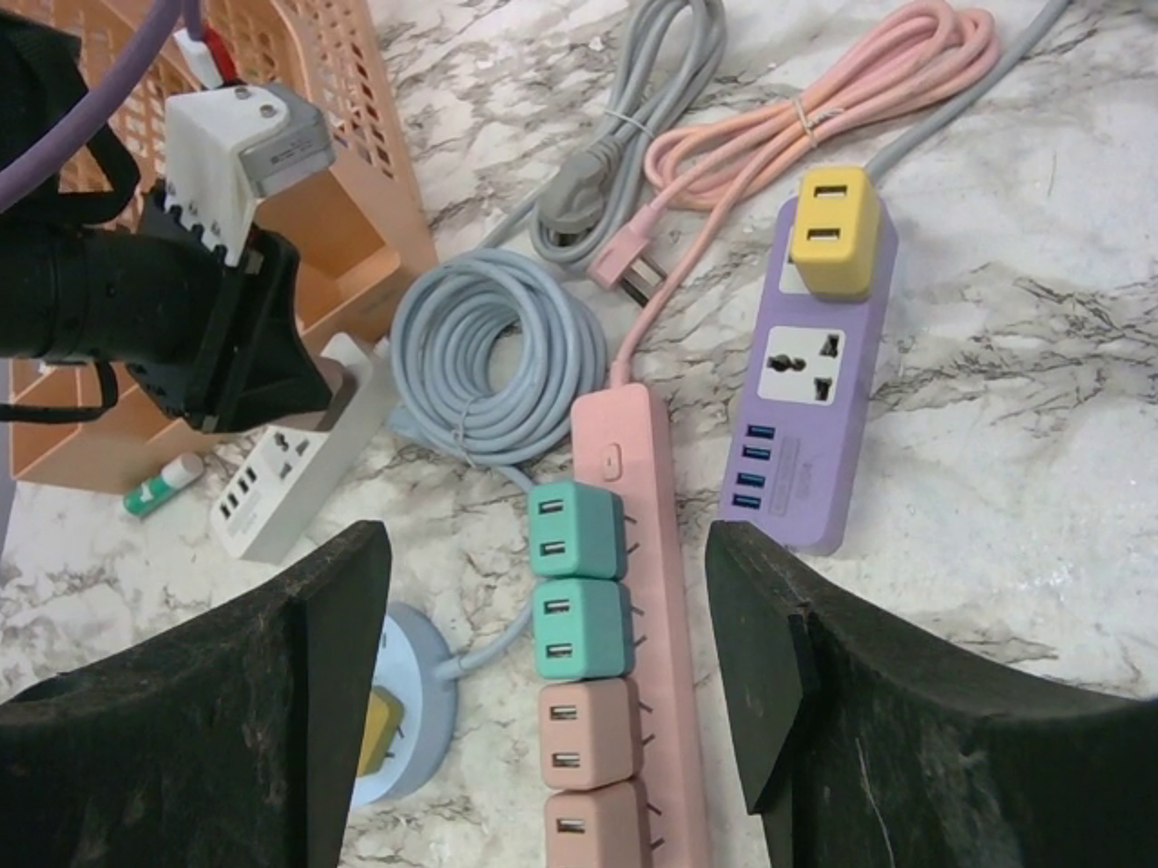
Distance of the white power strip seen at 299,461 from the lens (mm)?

486

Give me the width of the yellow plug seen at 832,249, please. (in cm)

3.4

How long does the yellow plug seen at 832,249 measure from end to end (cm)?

5.1

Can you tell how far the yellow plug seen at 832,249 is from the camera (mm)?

300

